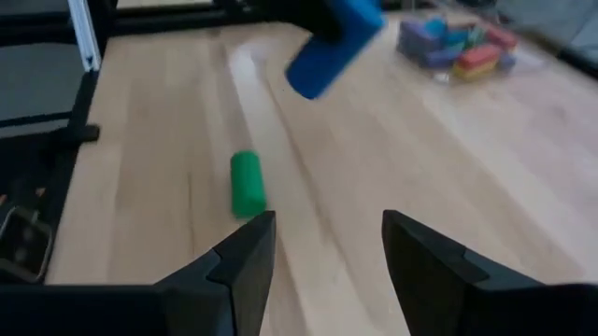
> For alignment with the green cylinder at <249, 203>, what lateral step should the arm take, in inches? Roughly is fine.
left 2 in
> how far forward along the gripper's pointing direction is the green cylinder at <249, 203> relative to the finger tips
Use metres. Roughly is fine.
approximately 0.14 m
